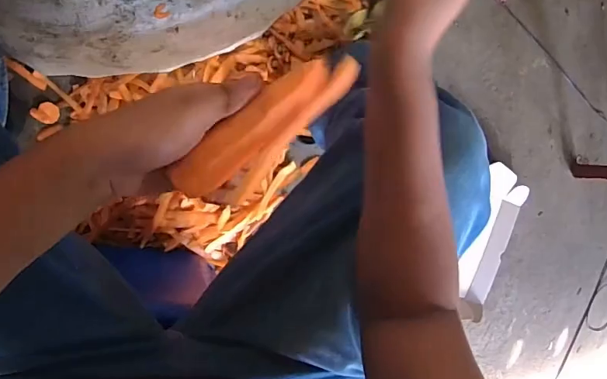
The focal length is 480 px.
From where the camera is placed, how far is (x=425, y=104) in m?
0.34

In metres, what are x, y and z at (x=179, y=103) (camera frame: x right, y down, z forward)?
(-0.065, -0.045, 0.244)

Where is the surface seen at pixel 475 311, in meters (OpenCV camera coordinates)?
(0.443, 0.311, 1.124)

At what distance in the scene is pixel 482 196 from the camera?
445 mm

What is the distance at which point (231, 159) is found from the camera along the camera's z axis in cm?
27.1

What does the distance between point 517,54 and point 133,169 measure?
1098 mm

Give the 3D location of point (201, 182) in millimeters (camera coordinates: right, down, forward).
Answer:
(-59, -4, 273)

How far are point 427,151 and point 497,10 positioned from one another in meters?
0.88

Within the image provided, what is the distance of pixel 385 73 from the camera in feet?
1.10

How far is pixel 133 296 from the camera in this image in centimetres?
42.3

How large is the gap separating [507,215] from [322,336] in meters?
0.89

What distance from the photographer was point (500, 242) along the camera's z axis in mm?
1151

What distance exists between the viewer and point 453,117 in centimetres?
45.1

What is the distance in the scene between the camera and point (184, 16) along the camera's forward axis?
1.368 ft

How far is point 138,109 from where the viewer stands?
243 millimetres
